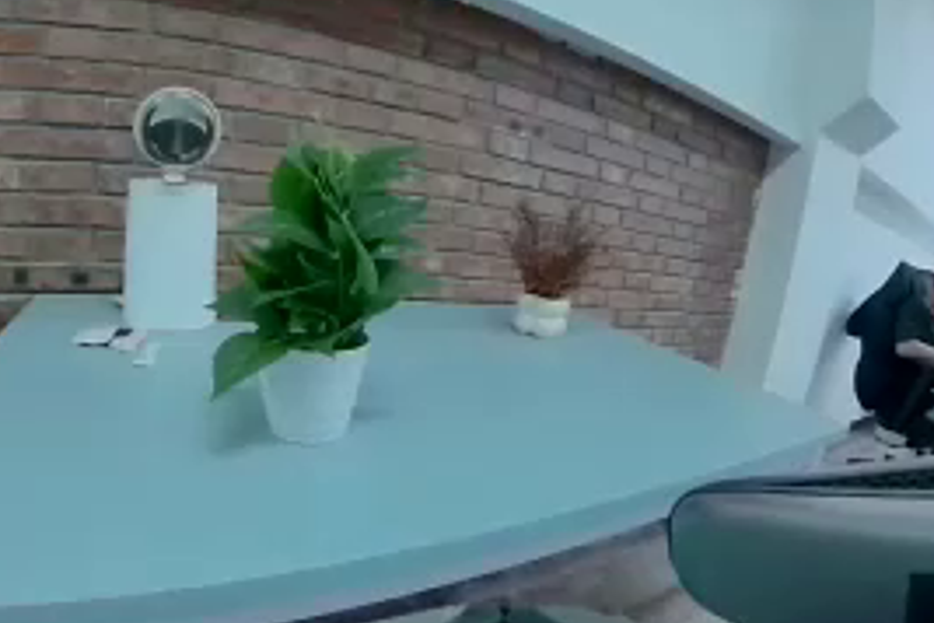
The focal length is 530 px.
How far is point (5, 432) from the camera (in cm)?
36.2
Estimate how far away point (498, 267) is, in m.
1.259
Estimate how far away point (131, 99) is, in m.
0.752
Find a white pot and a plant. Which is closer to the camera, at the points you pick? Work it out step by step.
White pot: pixel (316, 386), depth ≈ 43.9 cm
Plant: pixel (323, 267), depth ≈ 39.6 cm
Compare the depths: 39.6 < 43.9
Answer: plant
